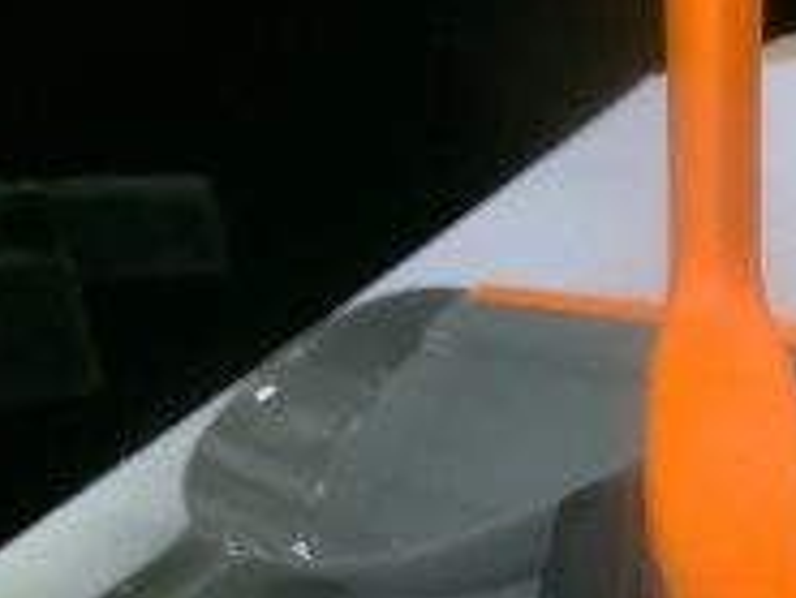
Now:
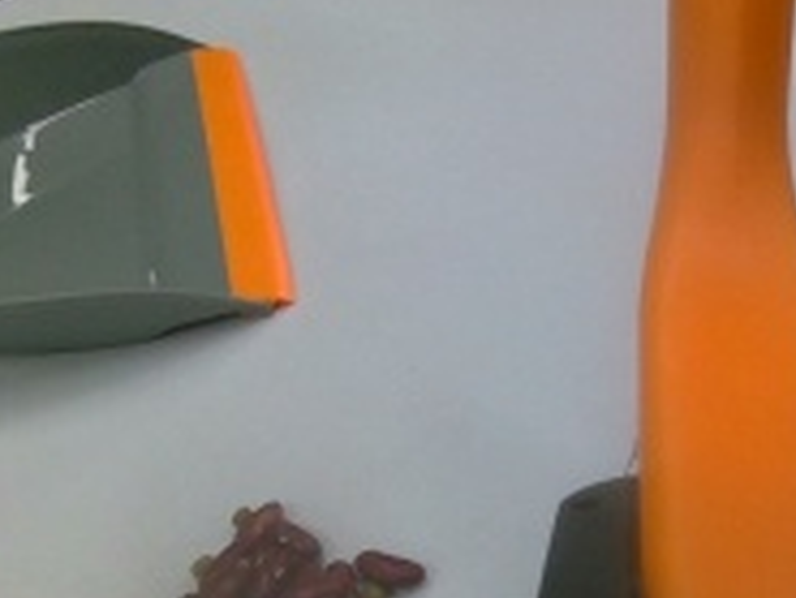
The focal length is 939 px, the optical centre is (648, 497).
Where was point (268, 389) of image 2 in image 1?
out of view
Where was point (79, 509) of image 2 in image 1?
out of view
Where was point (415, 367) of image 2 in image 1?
out of view
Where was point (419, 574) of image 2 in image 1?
out of view
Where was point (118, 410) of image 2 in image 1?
out of view
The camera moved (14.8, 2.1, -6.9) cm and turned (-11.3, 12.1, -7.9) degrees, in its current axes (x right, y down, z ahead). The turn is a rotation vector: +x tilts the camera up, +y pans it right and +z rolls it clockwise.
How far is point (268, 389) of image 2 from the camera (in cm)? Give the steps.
Same point in image 1: out of view, so can't triangulate
Depth ≈ 25.2 cm
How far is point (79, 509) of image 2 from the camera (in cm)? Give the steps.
Same point in image 1: out of view, so can't triangulate
Depth ≈ 23.1 cm
